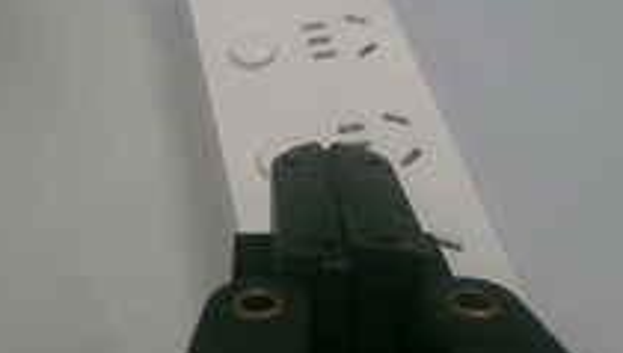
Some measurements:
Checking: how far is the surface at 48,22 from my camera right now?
Around 24.7cm.
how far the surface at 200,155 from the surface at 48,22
roughly 8.9cm
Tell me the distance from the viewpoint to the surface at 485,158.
It's about 23.3cm away.
